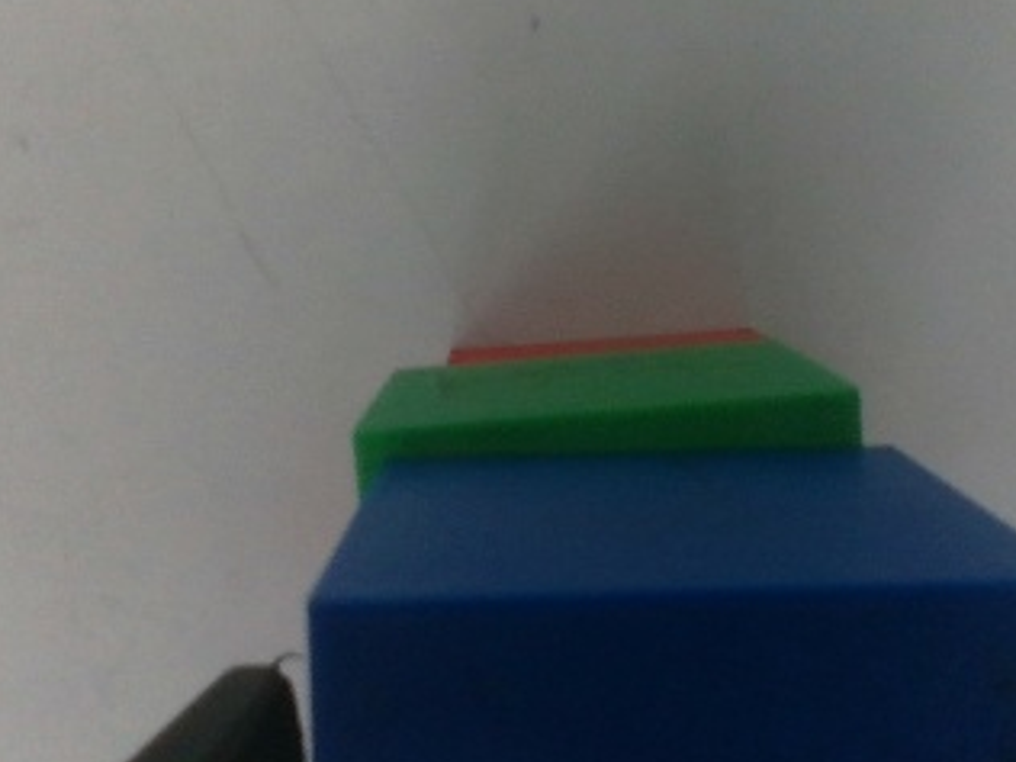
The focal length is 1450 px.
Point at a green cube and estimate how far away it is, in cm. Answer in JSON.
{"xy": [744, 397], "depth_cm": 17.2}
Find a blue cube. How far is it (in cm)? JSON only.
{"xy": [702, 670], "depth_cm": 9.9}
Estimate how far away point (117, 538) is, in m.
0.236
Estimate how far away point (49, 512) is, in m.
0.235
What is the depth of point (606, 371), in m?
0.198
